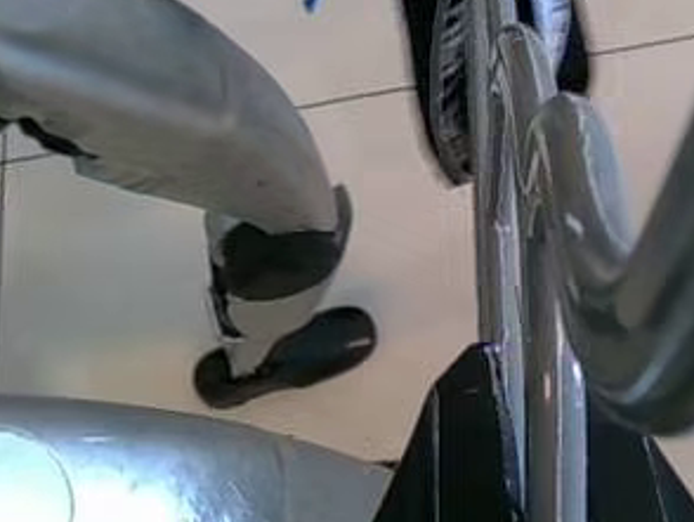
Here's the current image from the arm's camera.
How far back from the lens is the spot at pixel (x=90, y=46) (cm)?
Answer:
42.1 cm
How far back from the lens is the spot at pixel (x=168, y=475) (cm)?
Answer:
34.1 cm
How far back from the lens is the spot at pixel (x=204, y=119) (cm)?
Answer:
47.8 cm
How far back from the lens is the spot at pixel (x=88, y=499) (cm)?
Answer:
32.2 cm
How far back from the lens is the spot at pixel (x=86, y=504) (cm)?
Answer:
32.1 cm
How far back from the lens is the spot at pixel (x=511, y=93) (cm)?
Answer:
9.2 cm
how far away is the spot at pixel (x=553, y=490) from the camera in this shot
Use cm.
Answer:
7.0 cm
